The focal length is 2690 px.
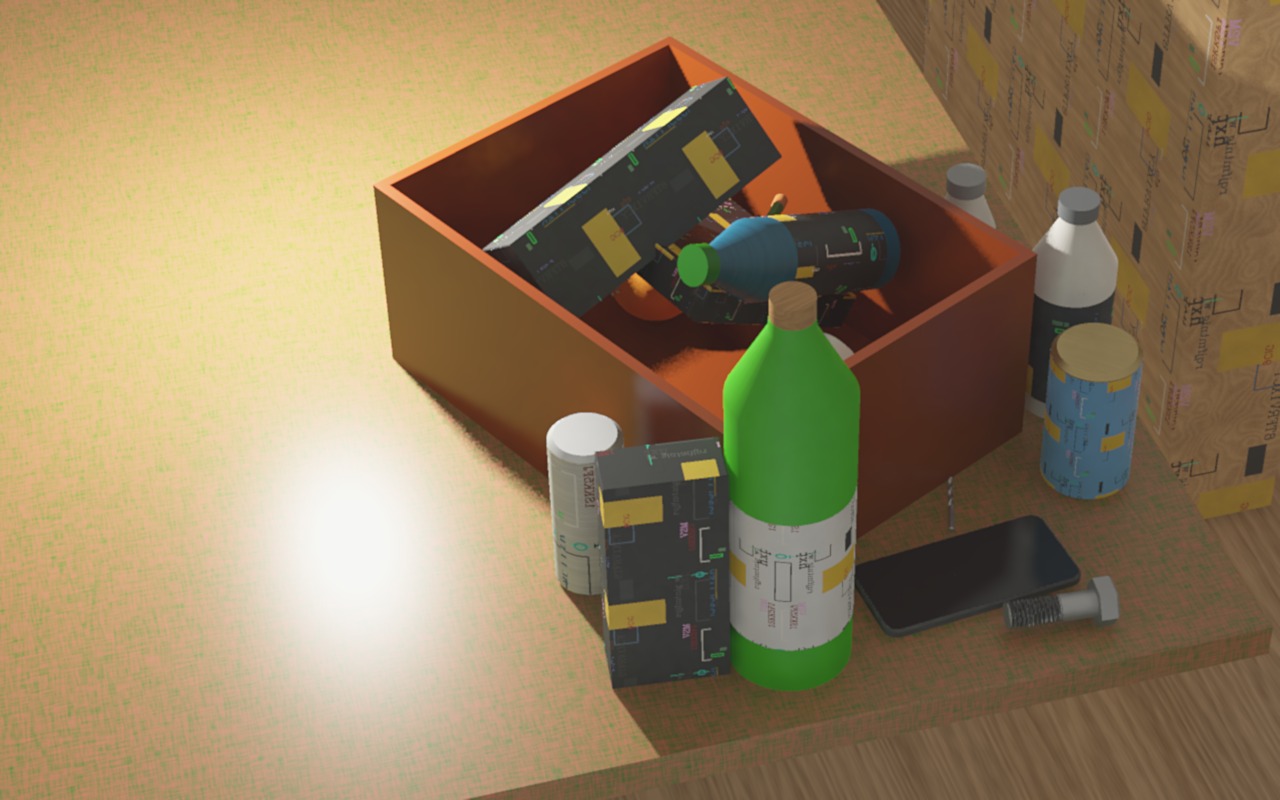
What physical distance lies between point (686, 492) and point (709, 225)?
38.5cm

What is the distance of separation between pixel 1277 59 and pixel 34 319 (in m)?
1.378

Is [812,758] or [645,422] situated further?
[812,758]

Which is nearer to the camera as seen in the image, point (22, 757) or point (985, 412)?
point (22, 757)

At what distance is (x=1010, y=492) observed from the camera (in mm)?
2004

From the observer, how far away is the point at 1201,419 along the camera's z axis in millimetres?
3176

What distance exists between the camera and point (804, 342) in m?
1.694

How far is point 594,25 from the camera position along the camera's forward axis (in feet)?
8.240

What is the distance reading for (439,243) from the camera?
1.995 meters

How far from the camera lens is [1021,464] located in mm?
2028

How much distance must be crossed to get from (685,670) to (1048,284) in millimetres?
404

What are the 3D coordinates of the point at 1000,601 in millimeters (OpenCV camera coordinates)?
(255, 143, 1907)

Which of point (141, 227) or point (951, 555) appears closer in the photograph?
point (951, 555)

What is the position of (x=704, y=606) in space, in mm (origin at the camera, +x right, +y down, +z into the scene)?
(44, 140, 1823)

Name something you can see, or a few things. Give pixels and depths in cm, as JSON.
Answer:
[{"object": "box", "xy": [638, 198], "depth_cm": 198.8}]

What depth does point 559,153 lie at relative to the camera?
7.043ft

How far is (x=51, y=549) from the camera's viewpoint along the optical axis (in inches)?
78.17

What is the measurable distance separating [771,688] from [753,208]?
0.482 m
